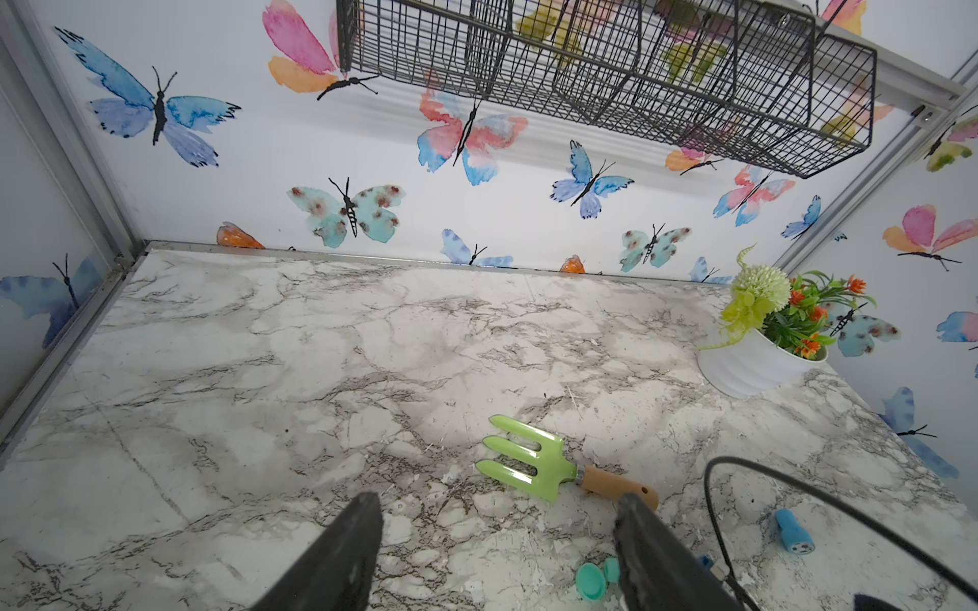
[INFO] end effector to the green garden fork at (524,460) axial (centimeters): 20.1
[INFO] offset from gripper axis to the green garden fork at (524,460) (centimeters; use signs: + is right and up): (+3.3, -21.3)
